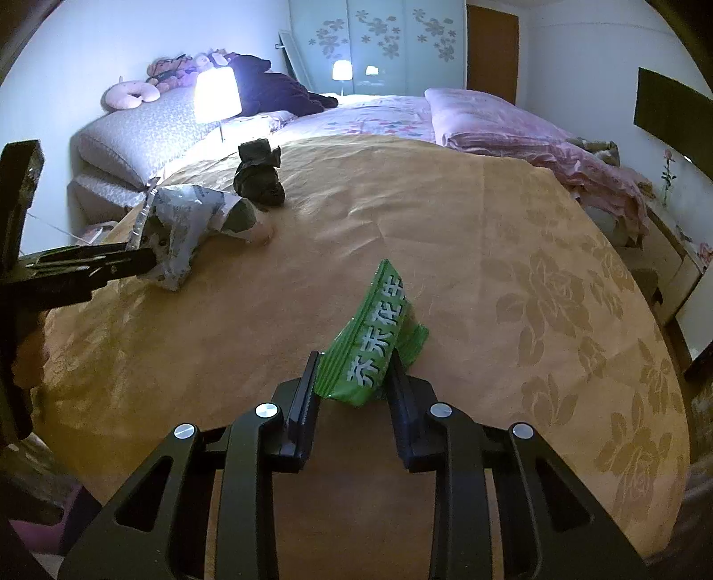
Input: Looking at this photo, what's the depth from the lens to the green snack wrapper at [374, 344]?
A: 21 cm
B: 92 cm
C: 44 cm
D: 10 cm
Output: D
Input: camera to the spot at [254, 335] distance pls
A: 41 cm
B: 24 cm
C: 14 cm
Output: C
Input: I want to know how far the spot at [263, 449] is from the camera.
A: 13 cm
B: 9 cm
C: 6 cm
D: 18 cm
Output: C
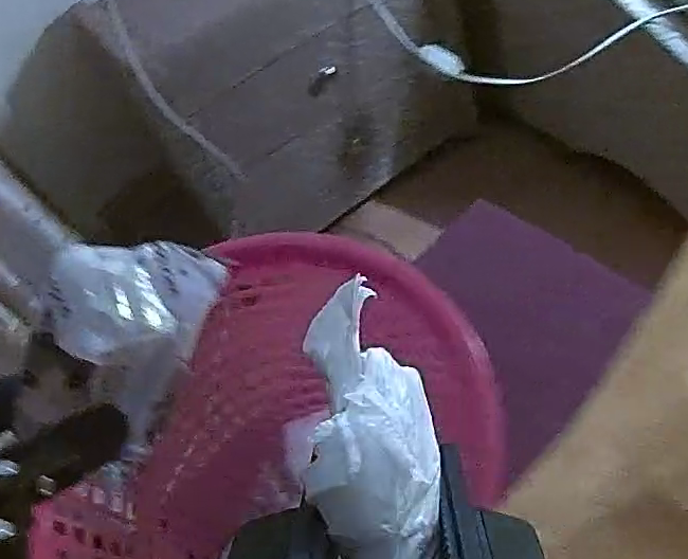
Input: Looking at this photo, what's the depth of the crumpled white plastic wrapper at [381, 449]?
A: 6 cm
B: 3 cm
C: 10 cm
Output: C
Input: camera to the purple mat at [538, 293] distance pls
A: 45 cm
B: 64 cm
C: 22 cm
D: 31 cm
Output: A
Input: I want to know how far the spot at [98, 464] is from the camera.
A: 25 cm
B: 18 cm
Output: B
